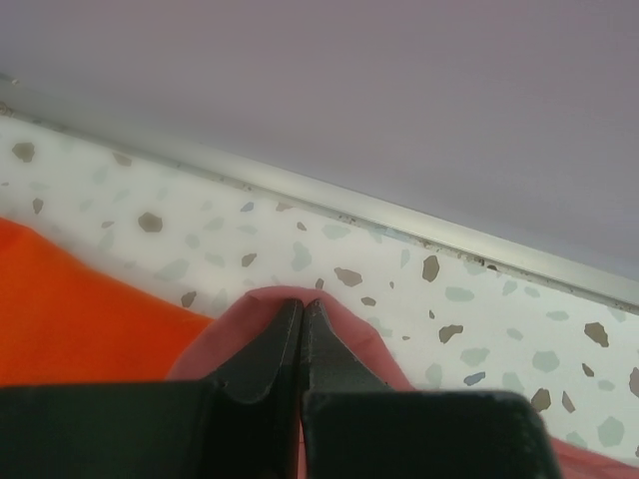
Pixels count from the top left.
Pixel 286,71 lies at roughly 22 cm from the camera.
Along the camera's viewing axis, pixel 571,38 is 15 cm out.
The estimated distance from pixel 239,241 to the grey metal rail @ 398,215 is 12 cm.
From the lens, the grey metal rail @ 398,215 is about 30 cm away.
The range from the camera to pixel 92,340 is 21 cm.
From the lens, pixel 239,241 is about 28 cm away.
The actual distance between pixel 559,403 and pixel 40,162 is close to 41 cm.
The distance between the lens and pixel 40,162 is 29 cm.
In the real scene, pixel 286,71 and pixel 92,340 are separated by 18 cm, point to point.
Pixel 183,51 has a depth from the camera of 23 cm.
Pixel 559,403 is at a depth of 26 cm.
